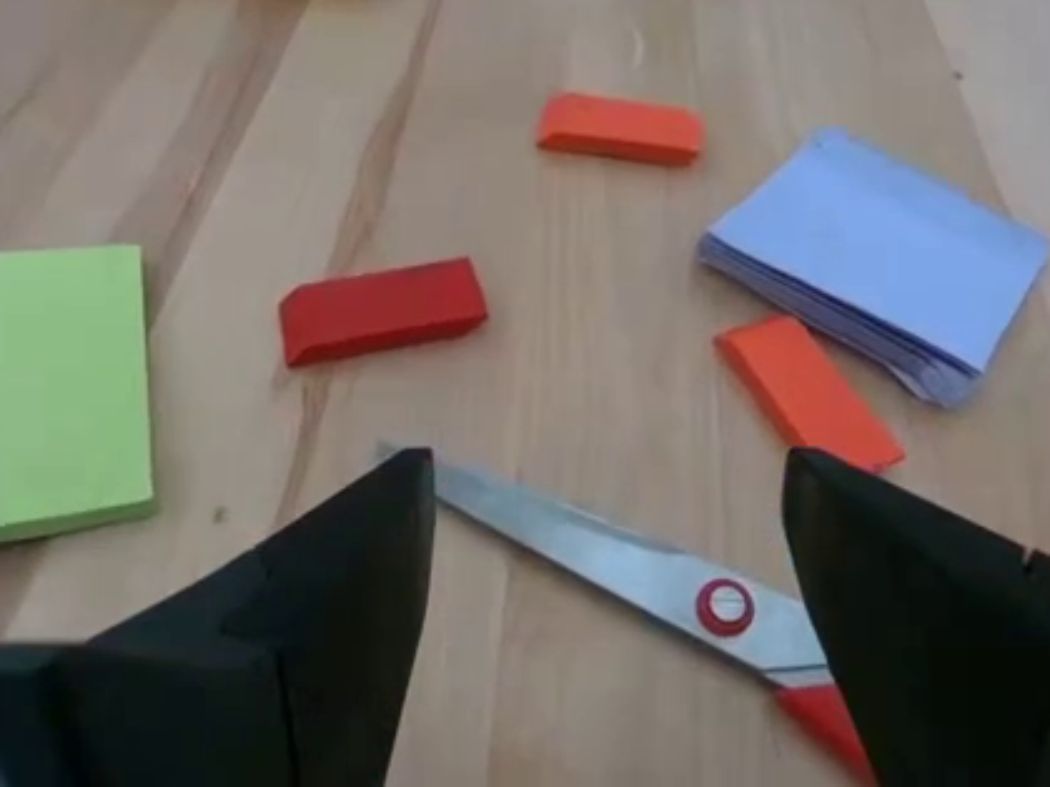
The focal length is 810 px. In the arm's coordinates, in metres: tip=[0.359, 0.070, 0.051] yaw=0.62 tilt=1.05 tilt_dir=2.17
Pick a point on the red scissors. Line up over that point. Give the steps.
Red scissors: pixel (587, 547)
Where the gripper would land: (569, 642)
Error right in the picture ≈ 0.004 m
Error up in the picture ≈ 0.018 m
Picture right, in the arm's axes = (cos(yaw), sin(yaw)) = (cos(0.62), sin(0.62)) = (0.814, 0.581)
Picture up, in the arm's axes = (-sin(yaw), cos(yaw)) = (-0.581, 0.814)
Move = error right × picture right + error up × picture up = 0.004 × (0.814, 0.581) + 0.018 × (-0.581, 0.814) = (-0.007, 0.017) m
New position = tip + move = (0.359, 0.070) + (-0.007, 0.017) = (0.352, 0.087) m
Length of the move = √((-0.007)² + 0.017²) = 0.018 m
Lined up already (within 0.02 m)? 0.018 < 0.02, so yes
